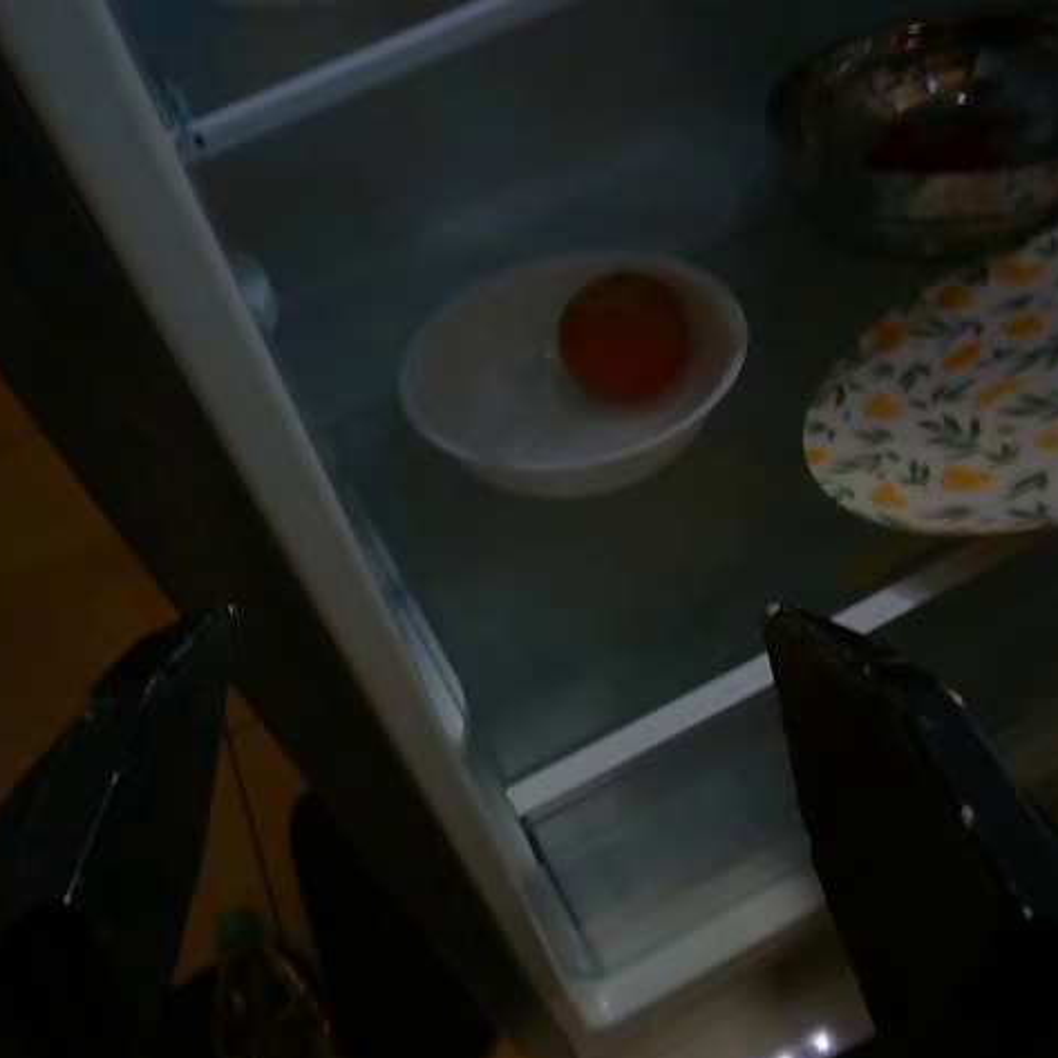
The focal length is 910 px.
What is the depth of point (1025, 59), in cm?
47.5
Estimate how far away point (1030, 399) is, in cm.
39.0
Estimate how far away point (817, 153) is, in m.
0.473
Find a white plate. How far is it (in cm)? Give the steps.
Position in the image: (490, 397)
Opposite edges: (401, 374), (737, 374)
Size in the image = 737 - 401 = 336 px
Actual size ≈ 15.3 cm
Distance from the camera = focal length * actual size / size in the image = 910 * 15.3 / 336 = 41.4 cm
